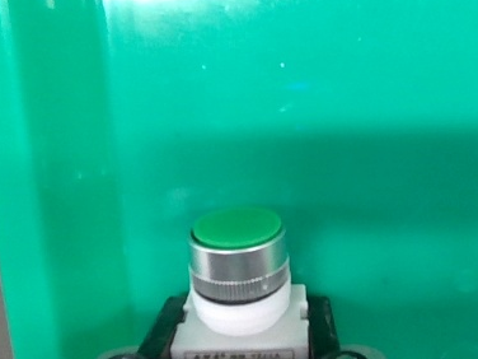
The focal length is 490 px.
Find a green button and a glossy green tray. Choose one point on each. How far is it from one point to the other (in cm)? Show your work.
Green button: at (243, 227), depth ≈ 13.3 cm
Glossy green tray: at (409, 51), depth ≈ 14.2 cm
Gap in the image plane ≈ 6.8 cm
Depth gap = 14.2 - 13.3 = 0.9 cm
Straight-line distance = √(gap in the image plane² + depth gap²) = √(6.8² + 0.9²) = 6.9 cm
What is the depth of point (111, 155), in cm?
15.2
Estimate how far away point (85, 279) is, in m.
0.144
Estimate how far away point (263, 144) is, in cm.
15.0
